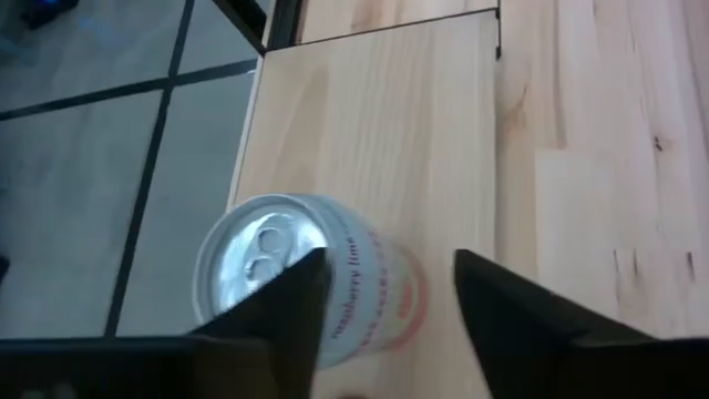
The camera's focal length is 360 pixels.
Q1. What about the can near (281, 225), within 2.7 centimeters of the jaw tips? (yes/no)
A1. no

